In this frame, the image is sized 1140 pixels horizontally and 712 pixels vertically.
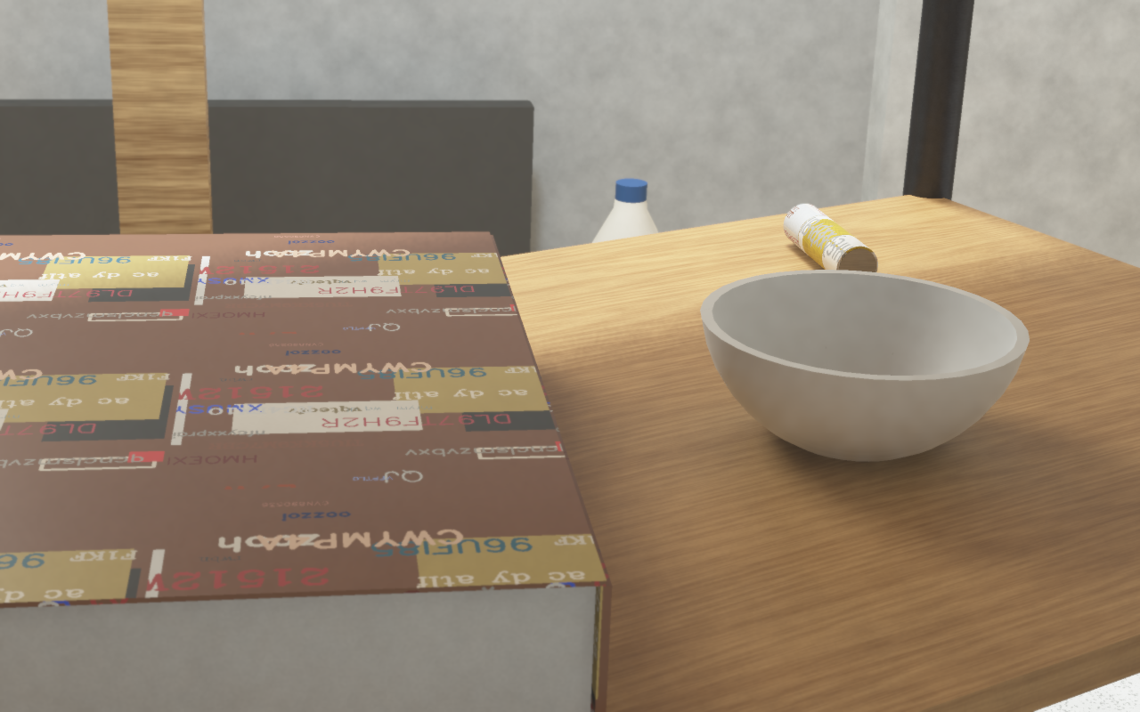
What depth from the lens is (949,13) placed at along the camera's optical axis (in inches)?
25.75

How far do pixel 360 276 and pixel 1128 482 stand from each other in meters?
0.200

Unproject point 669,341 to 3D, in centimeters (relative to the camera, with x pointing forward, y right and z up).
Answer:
(52.2, 2.9, 0.4)

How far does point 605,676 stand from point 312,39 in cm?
285.3

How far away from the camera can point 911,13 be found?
2229 millimetres

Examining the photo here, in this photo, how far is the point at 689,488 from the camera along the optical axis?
1.400 ft

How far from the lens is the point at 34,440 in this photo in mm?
355

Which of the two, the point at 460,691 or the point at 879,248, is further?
the point at 879,248

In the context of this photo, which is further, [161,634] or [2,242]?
[2,242]

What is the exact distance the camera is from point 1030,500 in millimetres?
427

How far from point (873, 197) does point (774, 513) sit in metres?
1.958

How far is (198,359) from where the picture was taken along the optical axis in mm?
400

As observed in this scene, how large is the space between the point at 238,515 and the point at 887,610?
0.452ft

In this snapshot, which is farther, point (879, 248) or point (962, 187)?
point (962, 187)

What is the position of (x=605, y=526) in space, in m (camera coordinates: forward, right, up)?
(0.406, 0.008, -0.039)

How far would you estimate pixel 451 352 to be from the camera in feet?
1.342

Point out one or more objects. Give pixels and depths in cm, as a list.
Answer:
- bowl (861, 342): 48.6 cm

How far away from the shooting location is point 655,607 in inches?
14.61
